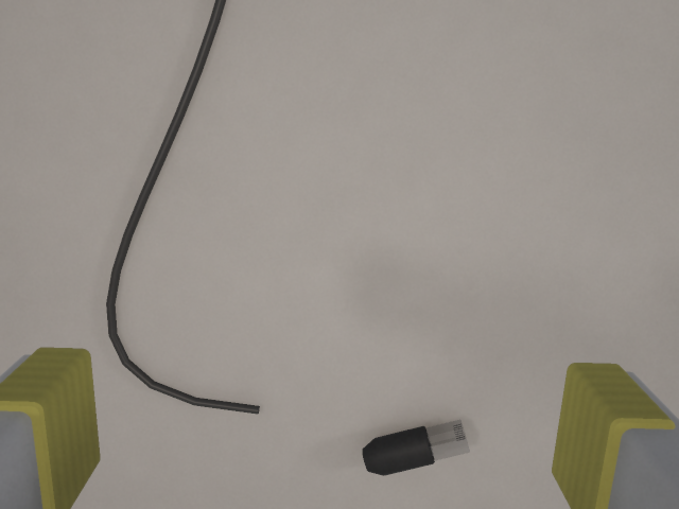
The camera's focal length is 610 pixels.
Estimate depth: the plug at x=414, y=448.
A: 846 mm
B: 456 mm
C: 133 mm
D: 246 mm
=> D
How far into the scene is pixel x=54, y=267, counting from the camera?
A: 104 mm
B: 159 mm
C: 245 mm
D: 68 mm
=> C
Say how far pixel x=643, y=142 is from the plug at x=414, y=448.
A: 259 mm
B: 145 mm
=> B
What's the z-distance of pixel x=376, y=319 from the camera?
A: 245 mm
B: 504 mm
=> A
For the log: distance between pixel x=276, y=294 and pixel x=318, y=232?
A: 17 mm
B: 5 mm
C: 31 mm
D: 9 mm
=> C
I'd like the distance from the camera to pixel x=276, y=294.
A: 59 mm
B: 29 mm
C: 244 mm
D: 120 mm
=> C
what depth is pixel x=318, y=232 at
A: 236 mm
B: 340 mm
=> A
